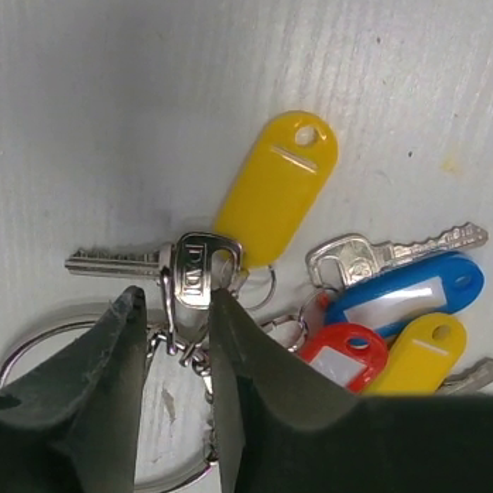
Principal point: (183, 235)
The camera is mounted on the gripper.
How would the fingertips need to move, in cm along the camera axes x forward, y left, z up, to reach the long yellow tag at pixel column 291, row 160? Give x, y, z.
(0.4, -3.2, 3.9)
